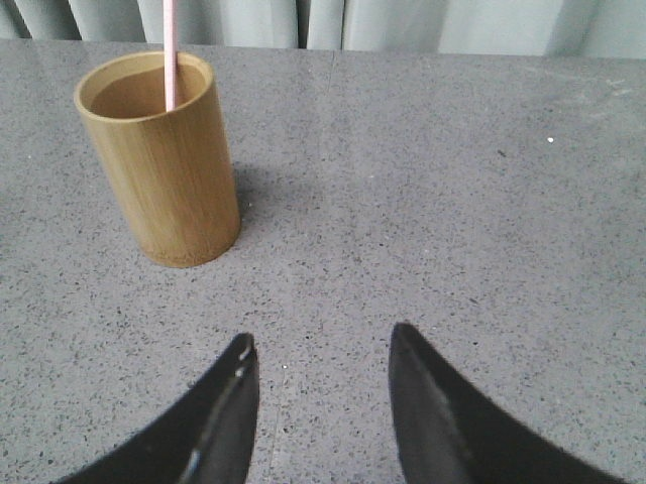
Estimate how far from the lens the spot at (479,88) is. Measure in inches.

Depth: 20.9 in.

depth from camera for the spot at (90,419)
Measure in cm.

Estimated at 28.7 cm.

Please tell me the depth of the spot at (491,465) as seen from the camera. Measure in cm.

Around 6.2 cm.

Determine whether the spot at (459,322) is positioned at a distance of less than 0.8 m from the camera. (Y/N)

Y

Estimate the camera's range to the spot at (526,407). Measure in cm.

28.9 cm.

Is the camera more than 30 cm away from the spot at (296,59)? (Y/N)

Y

